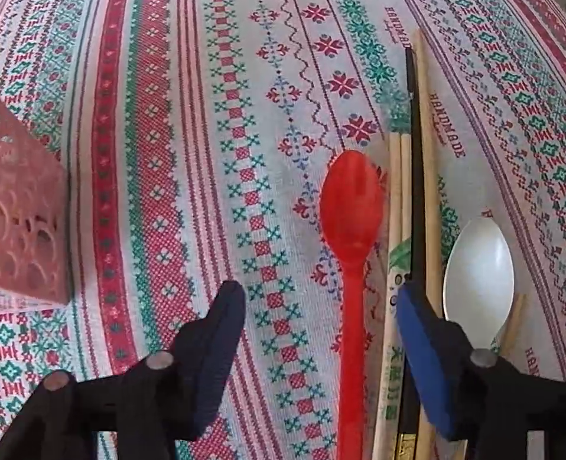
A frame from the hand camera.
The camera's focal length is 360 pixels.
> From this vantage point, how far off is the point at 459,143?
6.5 in
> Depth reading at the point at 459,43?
7.3 in
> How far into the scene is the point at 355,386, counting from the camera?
5.1 in
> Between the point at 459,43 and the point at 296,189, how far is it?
5.7 in
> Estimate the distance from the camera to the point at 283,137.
6.4 in
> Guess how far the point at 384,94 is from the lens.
6.8 in
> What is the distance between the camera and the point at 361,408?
5.0 in
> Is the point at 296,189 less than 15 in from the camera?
Yes
